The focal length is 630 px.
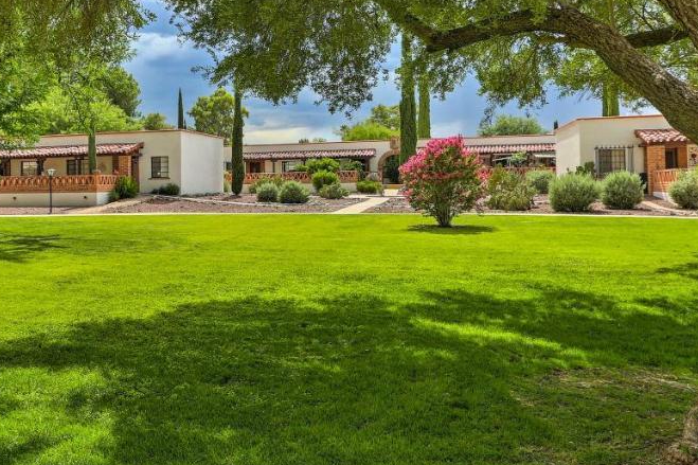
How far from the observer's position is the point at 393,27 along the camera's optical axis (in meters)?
8.93

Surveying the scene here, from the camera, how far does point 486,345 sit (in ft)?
19.6

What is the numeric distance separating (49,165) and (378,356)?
35.3 metres

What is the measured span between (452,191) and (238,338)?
12764 millimetres

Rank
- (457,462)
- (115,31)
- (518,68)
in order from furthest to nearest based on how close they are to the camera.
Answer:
(518,68), (115,31), (457,462)

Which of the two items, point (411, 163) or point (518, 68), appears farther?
point (411, 163)

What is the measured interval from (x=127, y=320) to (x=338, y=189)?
2670 centimetres

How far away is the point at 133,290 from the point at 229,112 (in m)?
48.0

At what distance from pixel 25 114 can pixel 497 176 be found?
1660 centimetres

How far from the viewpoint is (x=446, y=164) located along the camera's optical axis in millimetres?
17846

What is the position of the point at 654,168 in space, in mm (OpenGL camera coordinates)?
(14105, 3197, -32691)

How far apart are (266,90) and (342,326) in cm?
347

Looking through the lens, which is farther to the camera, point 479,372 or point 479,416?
point 479,372

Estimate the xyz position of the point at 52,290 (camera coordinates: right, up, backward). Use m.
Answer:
(-4.07, -0.81, -8.13)

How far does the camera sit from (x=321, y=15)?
7.81 meters

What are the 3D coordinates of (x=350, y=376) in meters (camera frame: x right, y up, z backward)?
(-0.03, -1.07, -4.93)

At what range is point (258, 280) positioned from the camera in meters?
9.44

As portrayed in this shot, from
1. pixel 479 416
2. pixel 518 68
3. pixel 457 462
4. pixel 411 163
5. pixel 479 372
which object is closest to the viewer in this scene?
pixel 457 462

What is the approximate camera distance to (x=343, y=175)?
129 feet

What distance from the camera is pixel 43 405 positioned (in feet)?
13.1

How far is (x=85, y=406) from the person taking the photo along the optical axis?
4034 millimetres

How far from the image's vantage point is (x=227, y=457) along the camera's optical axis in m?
3.39

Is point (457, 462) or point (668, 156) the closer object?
point (457, 462)
